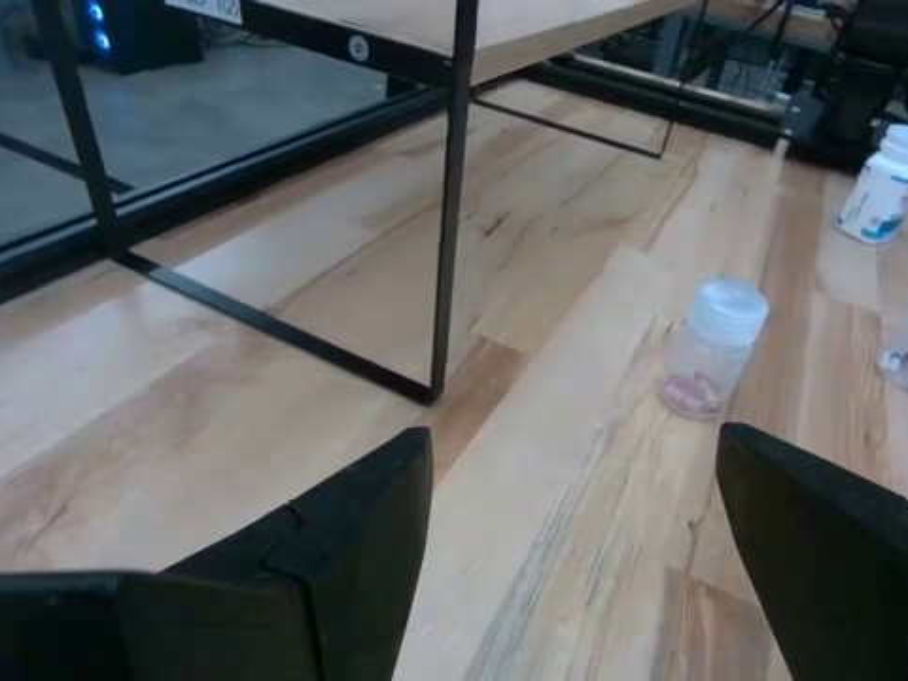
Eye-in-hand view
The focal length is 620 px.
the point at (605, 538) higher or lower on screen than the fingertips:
Lower.
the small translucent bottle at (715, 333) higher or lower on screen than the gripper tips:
Higher.
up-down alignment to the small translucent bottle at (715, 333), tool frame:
0.031 metres down.
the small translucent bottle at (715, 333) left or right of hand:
Right.
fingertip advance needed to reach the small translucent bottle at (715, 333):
0.159 metres.
